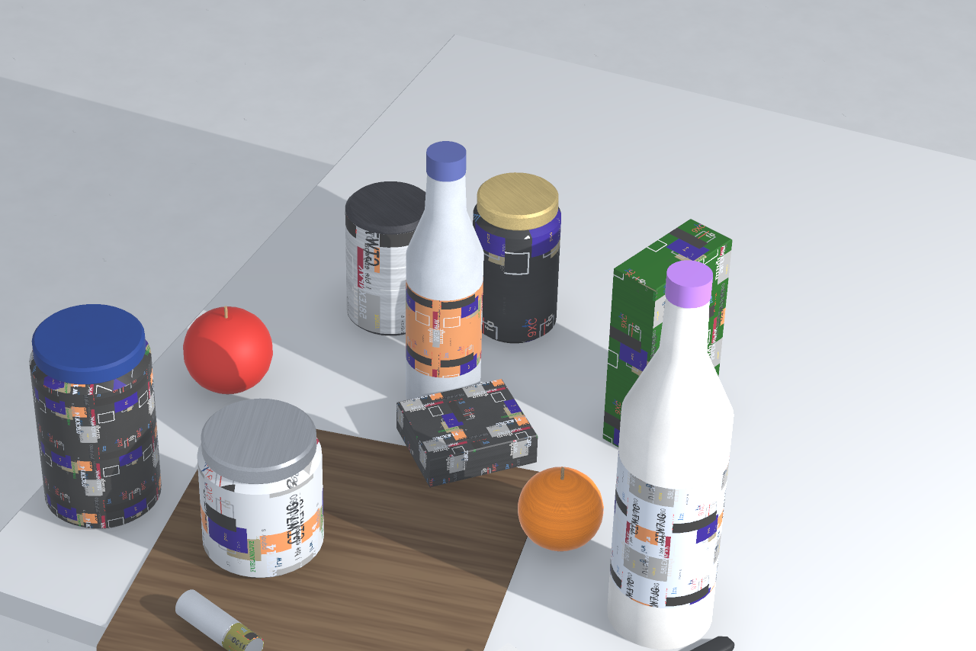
Input: Where along the depth axis is the bottle at column 444, row 283, counting from the camera? (in feet)
Output: 6.0 ft
Input: From this vantage point, how far off is the jar at column 261, row 488? (in feet)
Output: 5.6 ft
Input: Is pixel column 502, row 176 in front of pixel column 685, row 549, as seen from the camera? Yes or no?
Output: no
Input: The box at column 466, row 432: less than 2.6 ft from camera? Yes or no?
Output: no
Input: What is the depth value of pixel column 421, row 440? (in feet)
Output: 6.0 ft
Input: How far off is pixel column 40, row 354 from whoever took this picture? (in feet)
Output: 5.6 ft
Input: What is the depth value of pixel column 601, row 270? (in feet)
Output: 6.8 ft
